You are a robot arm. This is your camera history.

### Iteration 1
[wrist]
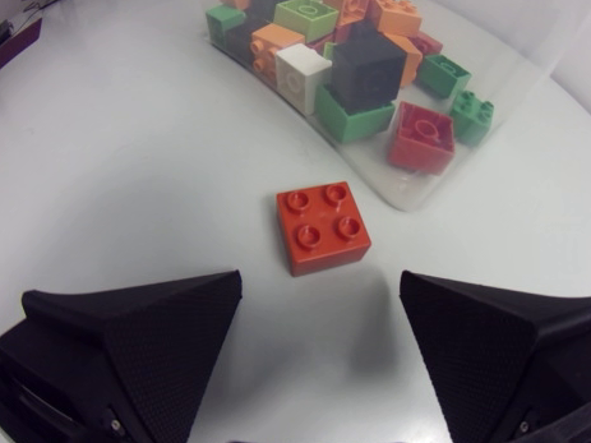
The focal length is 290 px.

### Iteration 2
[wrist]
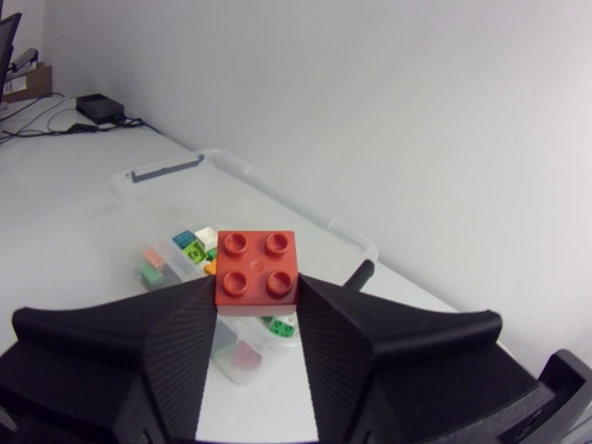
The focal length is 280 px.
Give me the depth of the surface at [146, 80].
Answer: 76.2 cm
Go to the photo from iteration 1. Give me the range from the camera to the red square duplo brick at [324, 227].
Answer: 11.4 cm
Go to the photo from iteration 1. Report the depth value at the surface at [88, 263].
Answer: 11.9 cm
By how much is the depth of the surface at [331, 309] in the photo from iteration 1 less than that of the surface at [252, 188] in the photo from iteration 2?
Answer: 26.8 cm
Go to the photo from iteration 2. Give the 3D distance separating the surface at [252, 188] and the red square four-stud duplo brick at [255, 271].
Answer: 29.5 cm
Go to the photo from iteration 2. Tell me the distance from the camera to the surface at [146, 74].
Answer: 75.1 cm
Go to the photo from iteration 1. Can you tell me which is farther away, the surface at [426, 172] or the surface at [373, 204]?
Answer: the surface at [373, 204]
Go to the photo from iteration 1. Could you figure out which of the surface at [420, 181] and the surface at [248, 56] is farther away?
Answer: the surface at [248, 56]
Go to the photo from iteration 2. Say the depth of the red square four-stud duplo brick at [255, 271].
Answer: 10.1 cm
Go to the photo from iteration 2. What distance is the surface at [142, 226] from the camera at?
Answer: 24.1 cm
